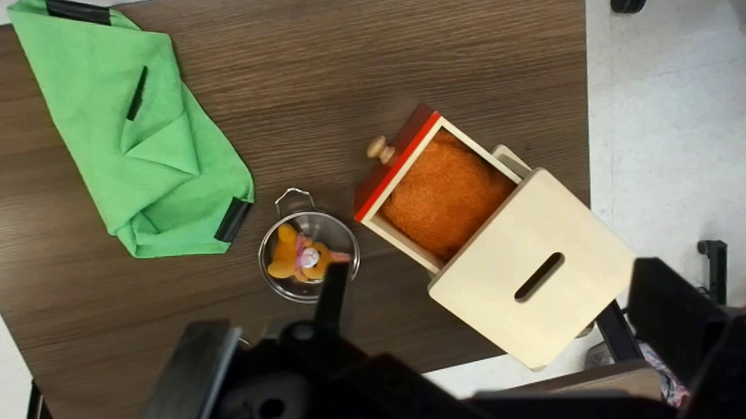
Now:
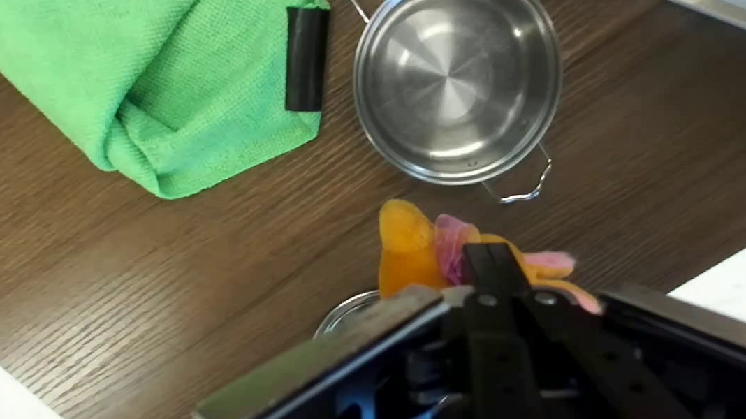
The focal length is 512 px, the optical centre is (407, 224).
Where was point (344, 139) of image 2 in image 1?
[238, 256]
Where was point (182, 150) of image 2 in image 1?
[155, 241]
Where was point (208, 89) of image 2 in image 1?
[180, 213]
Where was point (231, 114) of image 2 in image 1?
[187, 235]
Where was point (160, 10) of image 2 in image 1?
[172, 180]
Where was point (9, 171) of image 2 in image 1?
[57, 214]
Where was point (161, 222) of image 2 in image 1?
[126, 263]
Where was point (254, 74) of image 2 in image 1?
[205, 222]
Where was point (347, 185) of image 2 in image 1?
[231, 277]
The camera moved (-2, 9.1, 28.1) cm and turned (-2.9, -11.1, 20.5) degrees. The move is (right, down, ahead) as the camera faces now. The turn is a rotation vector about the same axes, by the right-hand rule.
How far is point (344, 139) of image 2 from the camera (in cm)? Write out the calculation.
Match in image 1: (238, 256)
Lens distortion: small
Corrected for the turn = (238, 256) rotated by (2.9, 11.1, -20.5) degrees = (357, 267)
Shift in y = 267 - 139 = 128 px
Pixels from centre = 267 - 224 = 43 px
Depth = (focal length × move down - pixels from centre × move ahead) / shift = (512 × 9.1 - 43 × 28.1) / 128 = (4659.2 - 1208.3) / 128 = 3450.9 / 128 = 27.0 cm
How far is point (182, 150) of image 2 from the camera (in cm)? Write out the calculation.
Match in image 1: (155, 241)
Lens distortion: small
Corrected for the turn = (155, 241) rotated by (2.9, 11.1, -20.5) degrees = (283, 279)
Shift in y = 279 - 150 = 129 px
Pixels from centre = 279 - 224 = 55 px
Depth = (focal length × move down - pixels from centre × move ahead) / shift = (512 × 9.1 - 55 × 28.1) / 129 = (4659.2 - 1545.5) / 129 = 3113.7 / 129 = 24.1 cm
